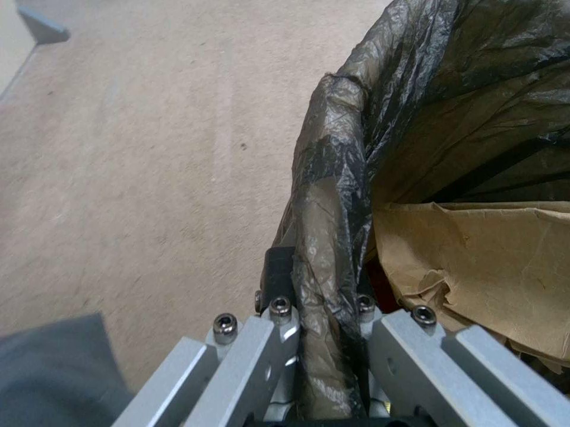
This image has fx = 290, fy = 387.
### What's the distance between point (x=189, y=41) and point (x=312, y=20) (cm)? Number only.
45.4

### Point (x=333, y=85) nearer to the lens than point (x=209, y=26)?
yes

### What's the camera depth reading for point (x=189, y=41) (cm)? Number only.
107.0

